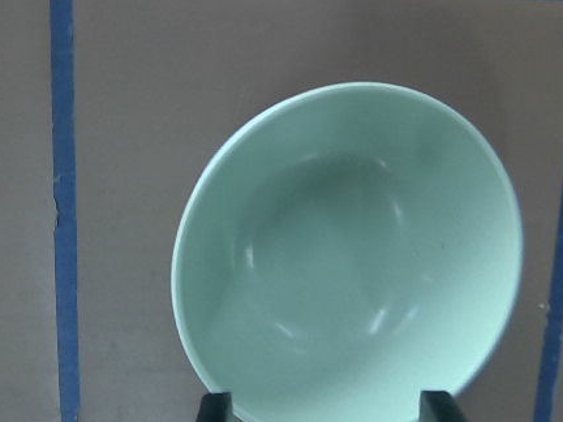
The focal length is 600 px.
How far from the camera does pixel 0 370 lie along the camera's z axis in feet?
0.964

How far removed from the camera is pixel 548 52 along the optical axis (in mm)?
280

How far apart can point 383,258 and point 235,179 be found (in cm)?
8.2

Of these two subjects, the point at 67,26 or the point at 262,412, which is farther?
the point at 67,26

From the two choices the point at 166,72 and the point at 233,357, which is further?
the point at 166,72

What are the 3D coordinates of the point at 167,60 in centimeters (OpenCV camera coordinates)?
(-5.1, -6.8, 27.2)

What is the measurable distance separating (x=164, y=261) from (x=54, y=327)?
0.063m

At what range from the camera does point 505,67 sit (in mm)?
281

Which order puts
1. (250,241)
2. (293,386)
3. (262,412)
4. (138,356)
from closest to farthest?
(262,412) < (293,386) < (250,241) < (138,356)

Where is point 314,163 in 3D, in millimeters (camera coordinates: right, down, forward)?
(15, -21, 265)

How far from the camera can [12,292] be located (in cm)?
28.7

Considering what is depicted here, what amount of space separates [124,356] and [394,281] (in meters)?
0.136

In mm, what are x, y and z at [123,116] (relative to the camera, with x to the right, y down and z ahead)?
(-72, -43, 275)

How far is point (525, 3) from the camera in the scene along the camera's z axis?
10.86 inches

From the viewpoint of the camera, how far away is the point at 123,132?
27.6 cm

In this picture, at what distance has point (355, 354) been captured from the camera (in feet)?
0.886

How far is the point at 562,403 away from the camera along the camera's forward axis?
0.313 meters

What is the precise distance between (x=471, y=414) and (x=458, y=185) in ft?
0.440

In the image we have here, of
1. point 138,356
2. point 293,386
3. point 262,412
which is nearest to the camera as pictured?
point 262,412

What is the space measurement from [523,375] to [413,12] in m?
0.189

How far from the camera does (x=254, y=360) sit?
0.251 metres

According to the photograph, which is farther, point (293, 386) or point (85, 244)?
point (85, 244)

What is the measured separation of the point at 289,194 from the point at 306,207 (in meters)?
0.010
